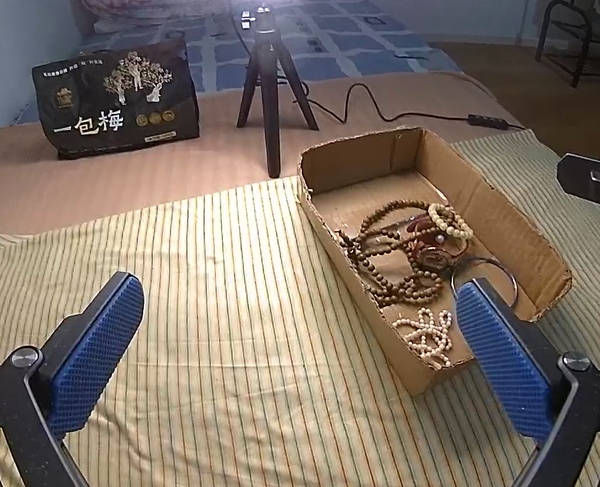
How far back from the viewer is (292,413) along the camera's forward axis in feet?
0.89

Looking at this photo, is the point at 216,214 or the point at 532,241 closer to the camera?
the point at 532,241

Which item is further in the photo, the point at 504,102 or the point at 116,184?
the point at 504,102

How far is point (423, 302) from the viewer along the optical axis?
1.070ft

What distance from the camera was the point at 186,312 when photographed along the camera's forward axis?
330mm

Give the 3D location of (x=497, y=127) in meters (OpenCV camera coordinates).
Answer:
(0.320, -0.174, 0.531)

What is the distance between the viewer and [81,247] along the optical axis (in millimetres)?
373

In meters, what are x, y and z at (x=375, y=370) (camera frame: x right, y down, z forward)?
(0.060, 0.105, 0.293)

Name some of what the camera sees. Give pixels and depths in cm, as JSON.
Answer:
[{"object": "box", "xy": [530, 241], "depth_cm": 31.3}, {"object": "striped cloth", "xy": [234, 306], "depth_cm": 33.5}]

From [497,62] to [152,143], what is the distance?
1.71 m

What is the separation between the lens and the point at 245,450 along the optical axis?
0.25m

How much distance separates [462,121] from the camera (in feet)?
1.79

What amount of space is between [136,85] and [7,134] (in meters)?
0.32

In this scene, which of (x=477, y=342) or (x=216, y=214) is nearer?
(x=477, y=342)

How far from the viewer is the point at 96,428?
0.25 m

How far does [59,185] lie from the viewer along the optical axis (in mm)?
442

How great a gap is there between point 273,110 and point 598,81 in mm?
2061

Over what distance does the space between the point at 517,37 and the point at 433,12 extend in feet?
2.00
